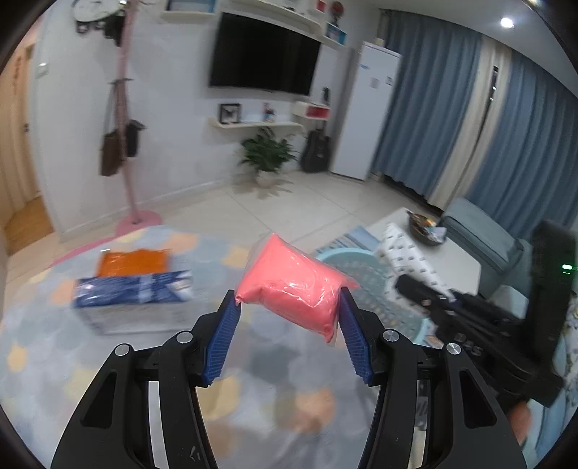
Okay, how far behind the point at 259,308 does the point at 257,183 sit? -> 179.6 centimeters
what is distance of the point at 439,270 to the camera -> 88.9 centimeters
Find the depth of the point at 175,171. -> 152.3 centimeters
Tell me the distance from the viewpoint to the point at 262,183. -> 198.8 centimeters
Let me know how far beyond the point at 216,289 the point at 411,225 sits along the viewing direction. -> 81.9 centimeters
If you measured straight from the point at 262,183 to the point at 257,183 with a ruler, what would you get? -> 7.4 centimeters
